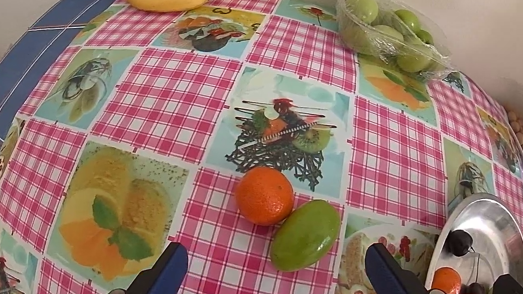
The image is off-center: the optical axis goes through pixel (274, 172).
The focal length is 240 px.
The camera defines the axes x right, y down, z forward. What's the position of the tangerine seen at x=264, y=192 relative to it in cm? [-0.7, 0.8, 15.3]
